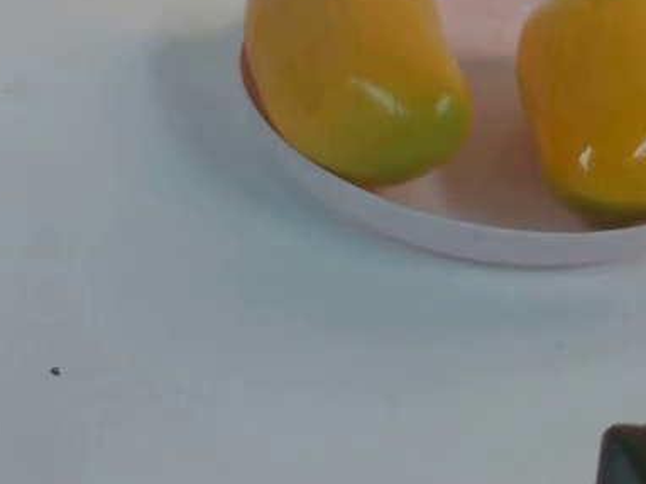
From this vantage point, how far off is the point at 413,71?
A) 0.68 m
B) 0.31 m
B
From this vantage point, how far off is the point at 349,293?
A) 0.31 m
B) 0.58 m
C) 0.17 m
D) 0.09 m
A
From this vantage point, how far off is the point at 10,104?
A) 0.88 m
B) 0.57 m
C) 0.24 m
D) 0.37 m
D
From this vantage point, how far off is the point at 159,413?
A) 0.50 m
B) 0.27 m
B
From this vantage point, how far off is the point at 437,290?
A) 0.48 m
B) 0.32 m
B
